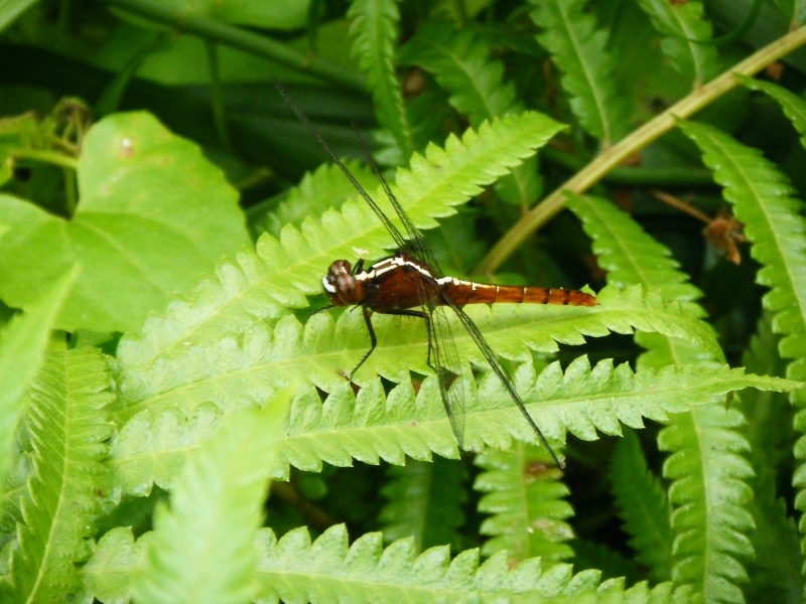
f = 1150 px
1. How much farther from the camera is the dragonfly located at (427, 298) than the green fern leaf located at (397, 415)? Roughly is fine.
Looks like 3 centimeters.
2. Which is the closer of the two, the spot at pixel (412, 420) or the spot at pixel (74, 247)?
That's the spot at pixel (412, 420).
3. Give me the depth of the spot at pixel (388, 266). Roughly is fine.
The spot at pixel (388, 266) sits about 19 centimeters away.
